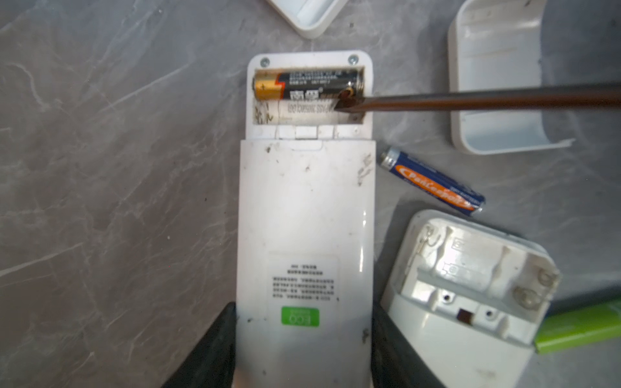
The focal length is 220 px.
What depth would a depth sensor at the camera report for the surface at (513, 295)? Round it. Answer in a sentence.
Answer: Judging by eye, the surface at (513, 295) is 9 cm from the camera.
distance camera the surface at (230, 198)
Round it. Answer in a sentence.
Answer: The depth of the surface at (230, 198) is 12 cm.
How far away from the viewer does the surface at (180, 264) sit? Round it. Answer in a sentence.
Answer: Relative to the camera, the surface at (180, 264) sits at a depth of 13 cm.
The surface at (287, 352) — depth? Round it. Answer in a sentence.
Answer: Judging by eye, the surface at (287, 352) is 8 cm from the camera.
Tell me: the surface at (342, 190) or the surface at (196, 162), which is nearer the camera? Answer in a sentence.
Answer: Between the surface at (342, 190) and the surface at (196, 162), the one closer to the camera is the surface at (342, 190).
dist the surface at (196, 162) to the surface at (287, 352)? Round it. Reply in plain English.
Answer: Straight-line distance, the surface at (196, 162) to the surface at (287, 352): 10 cm.
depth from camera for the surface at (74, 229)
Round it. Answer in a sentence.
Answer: The depth at the surface at (74, 229) is 14 cm.
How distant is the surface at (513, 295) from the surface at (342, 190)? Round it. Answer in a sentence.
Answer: The distance of the surface at (342, 190) from the surface at (513, 295) is about 8 cm.
